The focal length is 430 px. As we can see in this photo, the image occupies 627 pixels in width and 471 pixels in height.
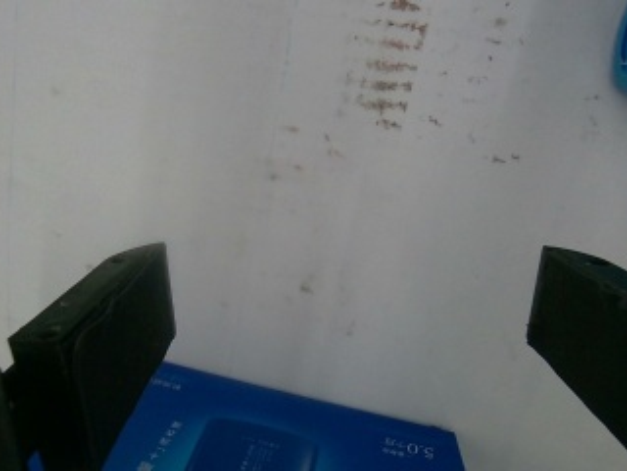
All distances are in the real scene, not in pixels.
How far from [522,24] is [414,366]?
217mm

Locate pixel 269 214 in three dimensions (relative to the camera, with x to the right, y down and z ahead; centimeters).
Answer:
(-2.9, -1.3, 27.6)

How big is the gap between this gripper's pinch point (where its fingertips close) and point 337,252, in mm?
163

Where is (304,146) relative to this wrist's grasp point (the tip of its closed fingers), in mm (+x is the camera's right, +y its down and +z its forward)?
(-14, -63, 151)

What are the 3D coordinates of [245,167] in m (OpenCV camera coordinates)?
(-0.043, -0.043, 0.272)

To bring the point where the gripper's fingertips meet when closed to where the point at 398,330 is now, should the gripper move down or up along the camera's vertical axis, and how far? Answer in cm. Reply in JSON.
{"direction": "down", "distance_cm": 5.5}

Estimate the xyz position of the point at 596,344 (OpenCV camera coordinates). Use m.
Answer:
(0.048, 0.019, 0.073)

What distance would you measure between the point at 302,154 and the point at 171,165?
87 millimetres

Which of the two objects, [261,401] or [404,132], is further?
[261,401]

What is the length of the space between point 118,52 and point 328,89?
136 millimetres

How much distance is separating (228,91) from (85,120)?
0.10 meters

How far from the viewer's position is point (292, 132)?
26.4 centimetres

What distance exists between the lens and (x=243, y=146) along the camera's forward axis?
0.883 feet

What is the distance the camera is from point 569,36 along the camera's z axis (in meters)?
0.24

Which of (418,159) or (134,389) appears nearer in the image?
(134,389)

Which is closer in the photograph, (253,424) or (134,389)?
(134,389)

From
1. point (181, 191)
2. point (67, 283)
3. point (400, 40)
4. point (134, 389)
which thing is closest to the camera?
point (134, 389)

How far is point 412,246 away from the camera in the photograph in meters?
0.27

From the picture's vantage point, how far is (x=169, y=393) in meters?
0.27

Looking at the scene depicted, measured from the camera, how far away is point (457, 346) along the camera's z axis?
28.0cm

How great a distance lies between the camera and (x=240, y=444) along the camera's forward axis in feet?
0.79

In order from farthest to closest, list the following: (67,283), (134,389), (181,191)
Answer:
(67,283), (181,191), (134,389)

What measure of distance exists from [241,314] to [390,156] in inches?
5.70

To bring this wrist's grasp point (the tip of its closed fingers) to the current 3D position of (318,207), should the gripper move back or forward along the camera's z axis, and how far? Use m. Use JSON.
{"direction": "forward", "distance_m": 0.158}

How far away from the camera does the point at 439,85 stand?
249 millimetres

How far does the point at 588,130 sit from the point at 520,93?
0.04 meters

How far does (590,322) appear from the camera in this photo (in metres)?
0.07
